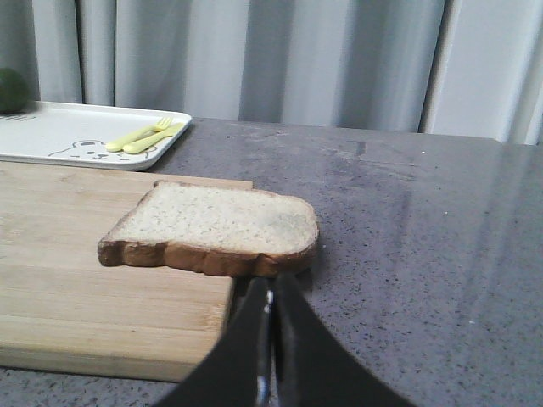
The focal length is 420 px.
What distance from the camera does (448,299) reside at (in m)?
0.284

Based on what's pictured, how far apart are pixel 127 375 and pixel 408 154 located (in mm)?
508

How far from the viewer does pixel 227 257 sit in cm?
26.1

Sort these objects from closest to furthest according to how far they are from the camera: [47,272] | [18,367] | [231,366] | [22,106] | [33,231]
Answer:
[231,366]
[18,367]
[47,272]
[33,231]
[22,106]

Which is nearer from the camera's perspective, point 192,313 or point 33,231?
point 192,313

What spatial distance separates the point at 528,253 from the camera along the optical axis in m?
0.353

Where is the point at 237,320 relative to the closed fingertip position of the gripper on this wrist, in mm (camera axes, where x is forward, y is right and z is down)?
(-29, -10, -5)

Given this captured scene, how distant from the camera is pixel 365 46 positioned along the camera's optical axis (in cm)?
70.9

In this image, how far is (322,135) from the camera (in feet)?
2.242

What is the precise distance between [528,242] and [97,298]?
0.351m

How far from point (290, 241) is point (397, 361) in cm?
9.6

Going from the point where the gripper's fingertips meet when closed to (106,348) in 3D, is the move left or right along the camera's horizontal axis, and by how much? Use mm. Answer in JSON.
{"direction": "left", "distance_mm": 81}

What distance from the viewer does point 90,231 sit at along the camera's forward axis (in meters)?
0.306

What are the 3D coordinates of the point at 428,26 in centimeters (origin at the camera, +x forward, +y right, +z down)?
(68.0, 25.7, -27.0)

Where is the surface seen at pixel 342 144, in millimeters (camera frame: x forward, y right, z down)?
(635, 112, -75)

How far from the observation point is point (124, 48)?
71.2cm

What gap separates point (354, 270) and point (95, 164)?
302mm

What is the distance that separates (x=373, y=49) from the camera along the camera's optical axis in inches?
27.97

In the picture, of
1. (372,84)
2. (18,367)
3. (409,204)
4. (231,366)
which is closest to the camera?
(231,366)

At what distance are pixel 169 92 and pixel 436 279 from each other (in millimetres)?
607

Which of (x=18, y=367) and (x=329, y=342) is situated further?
(x=18, y=367)

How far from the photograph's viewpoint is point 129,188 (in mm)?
384

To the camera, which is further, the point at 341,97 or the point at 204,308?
the point at 341,97

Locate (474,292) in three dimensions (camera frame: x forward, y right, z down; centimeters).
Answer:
(29.4, 14.4, 6.9)

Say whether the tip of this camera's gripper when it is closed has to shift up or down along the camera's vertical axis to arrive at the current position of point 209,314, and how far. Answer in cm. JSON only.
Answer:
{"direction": "down", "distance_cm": 3.5}

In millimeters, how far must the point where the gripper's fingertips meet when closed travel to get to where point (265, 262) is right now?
148

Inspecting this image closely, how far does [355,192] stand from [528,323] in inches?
8.62
